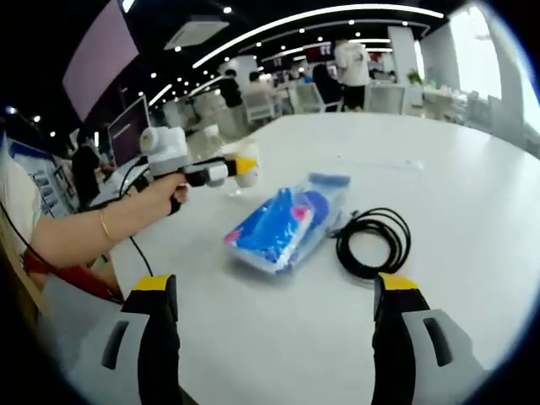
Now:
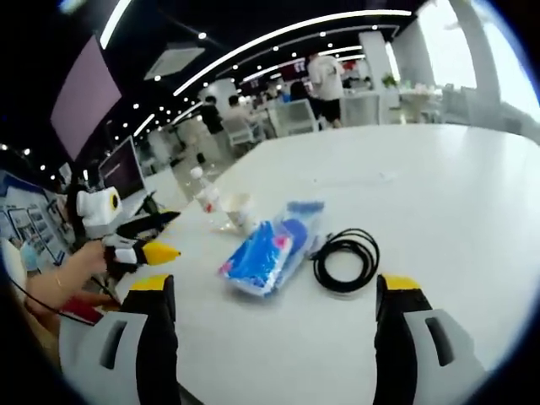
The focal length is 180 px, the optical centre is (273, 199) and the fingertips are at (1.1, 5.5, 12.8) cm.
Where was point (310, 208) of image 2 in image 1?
[335, 182]
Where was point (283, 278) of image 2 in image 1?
[299, 255]
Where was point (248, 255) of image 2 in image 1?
[261, 224]
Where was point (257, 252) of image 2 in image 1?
[272, 222]
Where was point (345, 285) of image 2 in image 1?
[370, 270]
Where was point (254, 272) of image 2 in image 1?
[266, 244]
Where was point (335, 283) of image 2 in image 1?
[359, 266]
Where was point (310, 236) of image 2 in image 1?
[333, 212]
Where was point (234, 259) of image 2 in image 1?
[243, 227]
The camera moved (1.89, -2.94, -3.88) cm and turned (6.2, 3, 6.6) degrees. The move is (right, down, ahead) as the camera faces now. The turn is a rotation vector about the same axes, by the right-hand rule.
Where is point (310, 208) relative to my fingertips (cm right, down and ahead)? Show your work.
Same point in image 1: (335, 182)
Lens distortion: too large to triangulate
Depth ≈ 38.4 cm
Right of the camera ≈ 8.1 cm
Down from the camera ≈ 2.1 cm
From the fingertips = (right, down, depth) − fingertips = (8.1, 2.1, 38.4) − (1.1, 5.5, 12.8) = (7.0, -3.4, 25.6) cm
Is that point where the fingertips would close? no
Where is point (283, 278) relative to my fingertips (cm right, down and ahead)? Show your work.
Same point in image 1: (299, 255)
Lens distortion: too large to triangulate
Depth ≈ 26.6 cm
Right of the camera ≈ 1.5 cm
Down from the camera ≈ 12.7 cm
From the fingertips = (right, down, depth) − fingertips = (1.5, 12.7, 26.6) − (1.1, 5.5, 12.8) = (0.4, 7.2, 13.8) cm
Is that point where the fingertips would close? no
